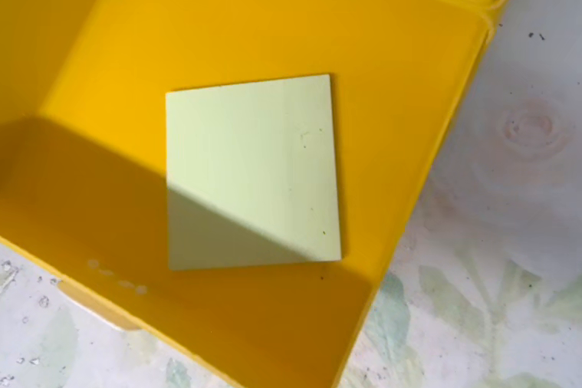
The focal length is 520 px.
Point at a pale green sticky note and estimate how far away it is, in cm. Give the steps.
Location: (248, 138)
Opposite edges: (244, 84), (255, 264)
Size in pixels = sqrt((255 - 244)^2 + (264 - 84)^2) = 180 px
Physical size ≈ 7.5 cm
Distance = focal length * physical size / size in pixels = 520 * 7.5 / 180 = 21.7 cm
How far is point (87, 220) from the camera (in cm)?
23.9
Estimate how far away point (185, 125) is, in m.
0.236
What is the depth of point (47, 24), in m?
0.236
